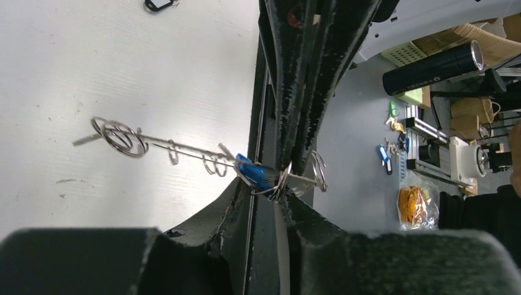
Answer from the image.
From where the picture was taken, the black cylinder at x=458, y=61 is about 0.602 meters away.
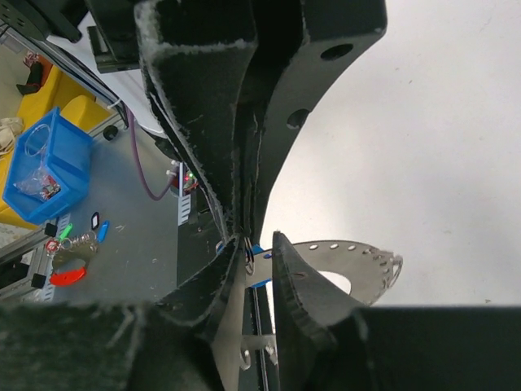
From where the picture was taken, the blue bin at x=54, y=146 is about 0.781 meters away.
